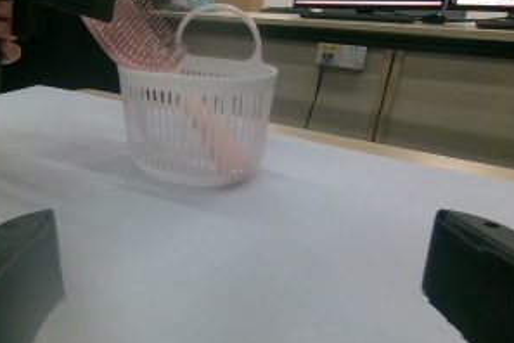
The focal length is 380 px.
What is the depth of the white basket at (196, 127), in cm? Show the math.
Physical span ≈ 12.6 cm
Edges: (125, 108), (274, 86)
Span in the image = √((274 − 125)² + (108 − 86)²) = 151 px
Distance = focal length × physical span ÷ span in the image = 380 × 12.6 ÷ 151 = 31.7 cm
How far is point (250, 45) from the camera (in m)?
1.520
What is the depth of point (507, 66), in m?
1.158
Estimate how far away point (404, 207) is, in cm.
30.4
